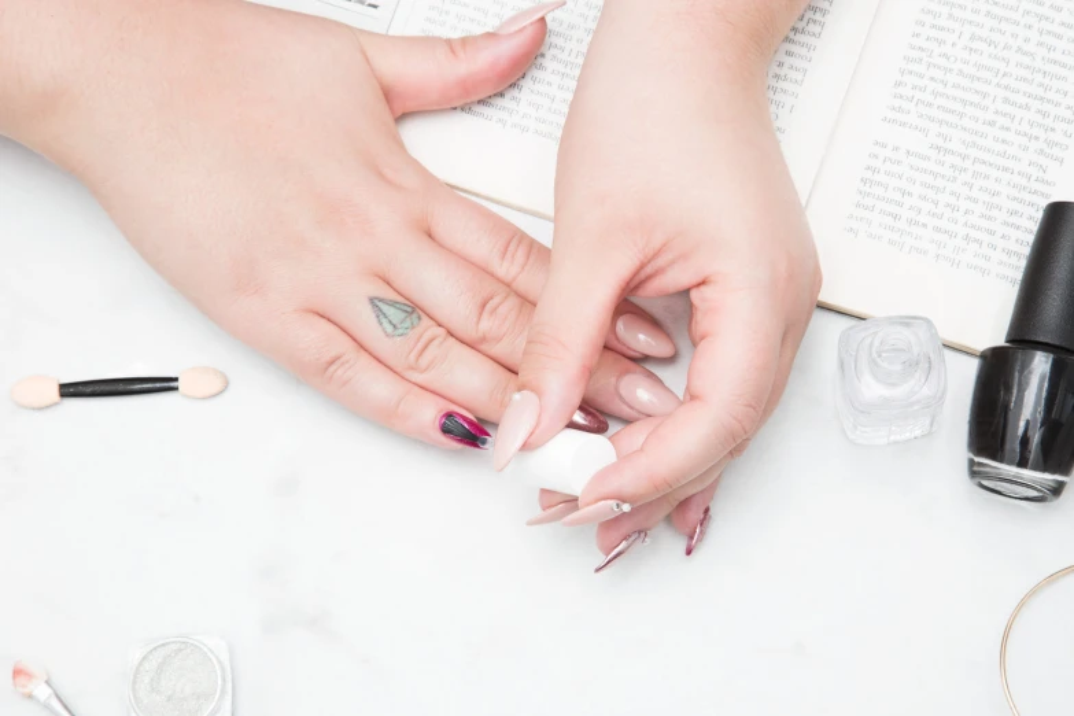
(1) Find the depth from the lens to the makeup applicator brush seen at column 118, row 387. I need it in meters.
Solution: 0.402 metres or so.
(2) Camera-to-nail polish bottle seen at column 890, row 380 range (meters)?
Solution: Looks like 0.388 metres.
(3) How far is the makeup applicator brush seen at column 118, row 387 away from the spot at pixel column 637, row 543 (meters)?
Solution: I get 0.141 metres.
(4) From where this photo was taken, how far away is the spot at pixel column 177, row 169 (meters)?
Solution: About 0.391 metres from the camera.
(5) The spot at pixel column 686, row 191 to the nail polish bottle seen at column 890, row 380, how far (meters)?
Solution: Best guess: 0.076 metres.
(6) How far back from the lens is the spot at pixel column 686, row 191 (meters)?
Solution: The spot at pixel column 686, row 191 sits about 0.359 metres away.
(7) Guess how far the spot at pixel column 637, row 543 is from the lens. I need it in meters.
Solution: It's roughly 0.388 metres from the lens.
